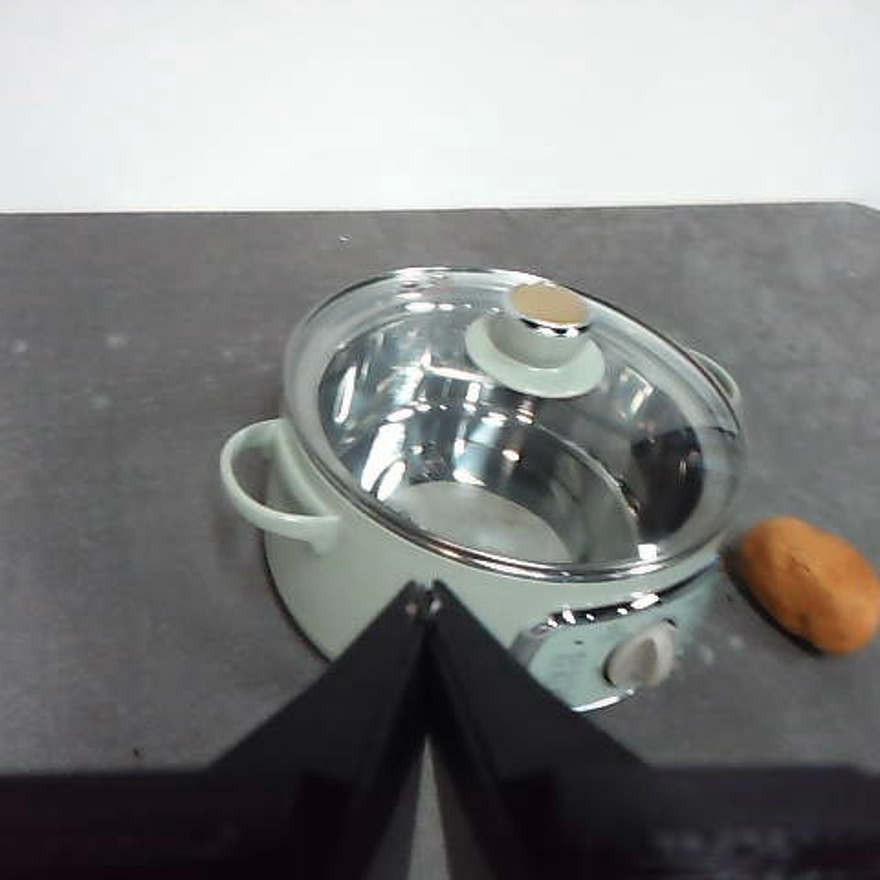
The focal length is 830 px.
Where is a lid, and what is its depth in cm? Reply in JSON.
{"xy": [503, 417], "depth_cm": 52.9}
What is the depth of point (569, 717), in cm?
8.8
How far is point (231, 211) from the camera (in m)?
0.798
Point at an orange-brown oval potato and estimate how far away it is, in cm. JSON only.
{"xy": [820, 587], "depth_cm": 48.9}
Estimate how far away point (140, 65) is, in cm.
68.9
